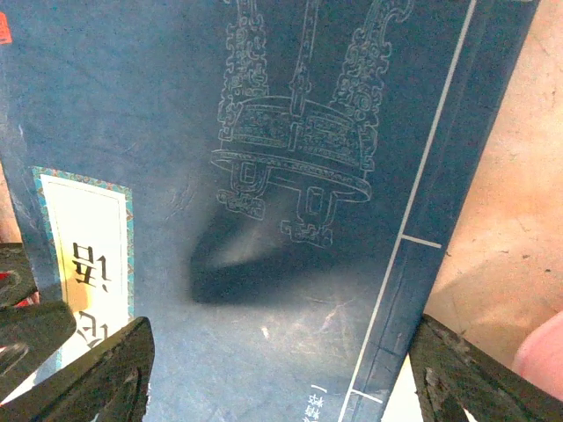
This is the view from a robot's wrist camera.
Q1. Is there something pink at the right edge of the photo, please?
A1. Yes, there is

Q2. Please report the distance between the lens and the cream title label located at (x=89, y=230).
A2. Around 0.11 meters.

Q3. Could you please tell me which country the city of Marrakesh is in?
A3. Marrakesh is in Morocco.

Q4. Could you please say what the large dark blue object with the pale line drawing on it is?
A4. A book

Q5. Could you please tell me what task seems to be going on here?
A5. Handling or picking up a book

